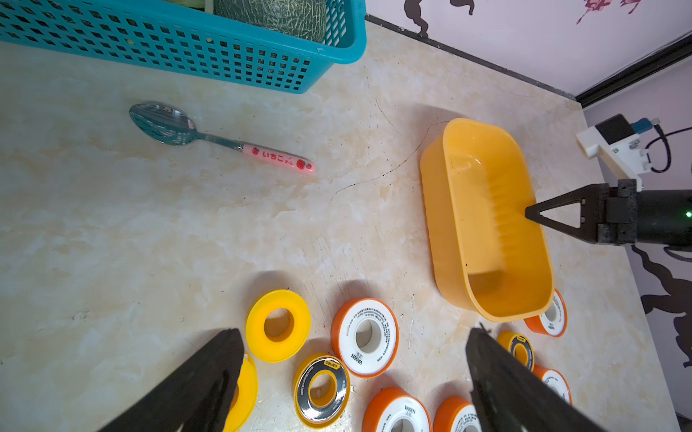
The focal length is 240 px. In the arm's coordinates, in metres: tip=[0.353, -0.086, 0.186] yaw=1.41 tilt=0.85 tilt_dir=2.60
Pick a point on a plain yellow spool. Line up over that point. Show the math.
Plain yellow spool: pixel (272, 348)
Spot straight below the gripper: (287, 313)
Error right in the picture ~ -0.012 m
Error up in the picture ~ -0.026 m
Picture right, in the arm's axes = (cos(yaw), sin(yaw)) = (cos(1.41), sin(1.41)) = (0.160, 0.987)
Picture up, in the arm's axes = (-sin(yaw), cos(yaw)) = (-0.987, 0.160)
Move = error right * picture right + error up * picture up = -0.012 * (0.160, 0.987) + (-0.026) * (-0.987, 0.160) = (0.024, -0.016) m
New position = tip + move = (0.353, -0.086) + (0.024, -0.016) = (0.377, -0.102) m
Distance to move = sqrt(0.024**2 + (-0.016)**2) = 0.029 m
Lined up already (within 0.02 m)? 0.029 >= 0.02, so no
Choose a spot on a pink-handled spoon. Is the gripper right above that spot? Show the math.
Pink-handled spoon: pixel (162, 122)
Spot straight below the gripper: (287, 313)
Error right in the picture ~ -0.126 m
Error up in the picture ~ 0.159 m
Picture right, in the arm's axes = (cos(yaw), sin(yaw)) = (cos(1.41), sin(1.41)) = (0.160, 0.987)
Picture up, in the arm's axes = (-sin(yaw), cos(yaw)) = (-0.987, 0.160)
Move = error right * picture right + error up * picture up = -0.126 * (0.160, 0.987) + 0.159 * (-0.987, 0.160) = (-0.177, -0.099) m
New position = tip + move = (0.353, -0.086) + (-0.177, -0.099) = (0.176, -0.185) m
Distance to move = sqrt((-0.177)**2 + (-0.099)**2) = 0.203 m
Lined up (within 0.02 m)? 0.203 >= 0.02, so no
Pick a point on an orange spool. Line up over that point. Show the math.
Orange spool: pixel (395, 408)
Spot straight below the gripper: (287, 313)
Error right in the picture ~ 0.114 m
Error up in the picture ~ -0.089 m
Picture right, in the arm's axes = (cos(yaw), sin(yaw)) = (cos(1.41), sin(1.41)) = (0.160, 0.987)
Picture up, in the arm's axes = (-sin(yaw), cos(yaw)) = (-0.987, 0.160)
Move = error right * picture right + error up * picture up = 0.114 * (0.160, 0.987) + (-0.089) * (-0.987, 0.160) = (0.106, 0.098) m
New position = tip + move = (0.353, -0.086) + (0.106, 0.098) = (0.459, 0.012) m
Distance to move = sqrt(0.106**2 + 0.098**2) = 0.144 m
Lined up already (within 0.02 m)? 0.144 >= 0.02, so no
